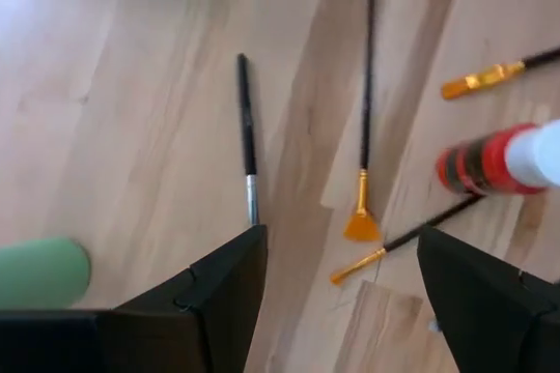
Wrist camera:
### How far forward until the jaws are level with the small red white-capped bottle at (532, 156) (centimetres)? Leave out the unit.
3.7

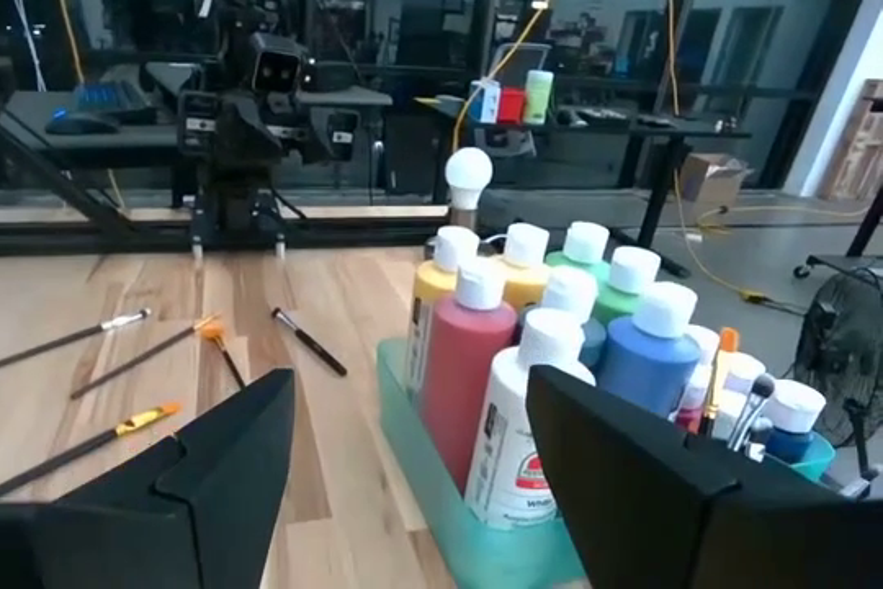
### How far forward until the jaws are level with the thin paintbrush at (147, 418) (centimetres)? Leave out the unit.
25.0

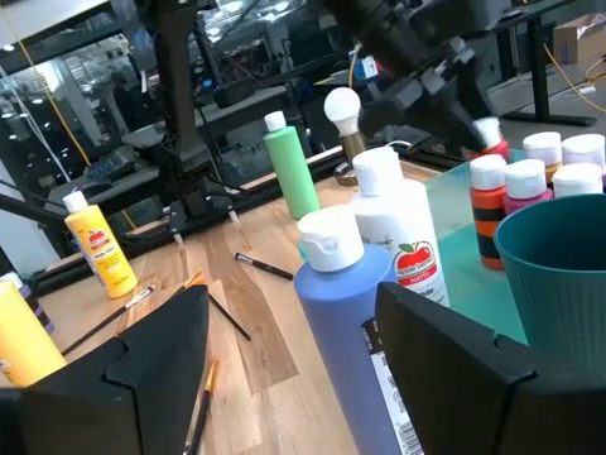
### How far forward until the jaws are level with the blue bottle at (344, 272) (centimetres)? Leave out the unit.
7.6

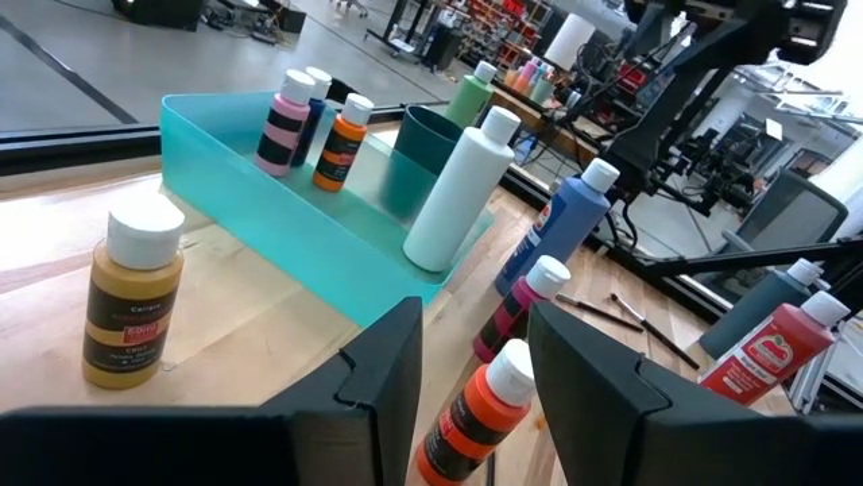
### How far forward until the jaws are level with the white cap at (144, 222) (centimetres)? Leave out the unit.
7.8

